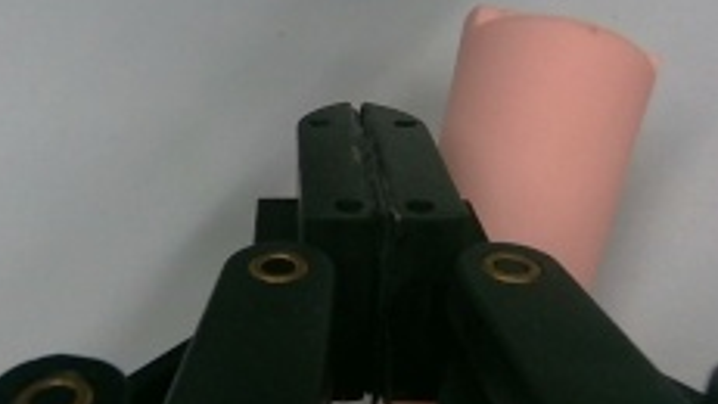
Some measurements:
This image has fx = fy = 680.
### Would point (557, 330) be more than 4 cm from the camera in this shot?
yep

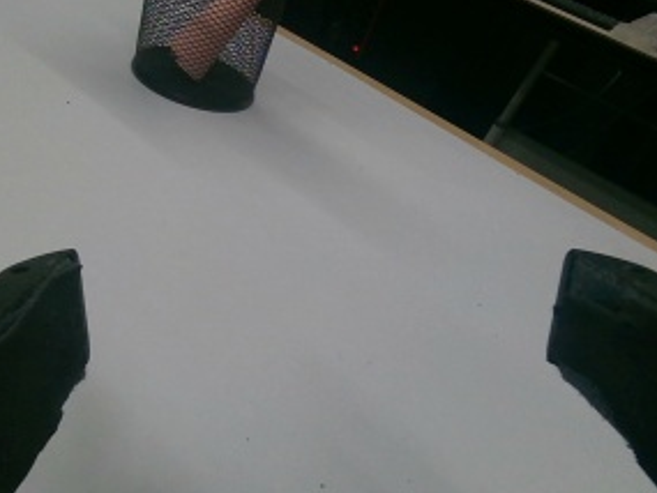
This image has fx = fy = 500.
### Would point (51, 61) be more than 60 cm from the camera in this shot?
nope

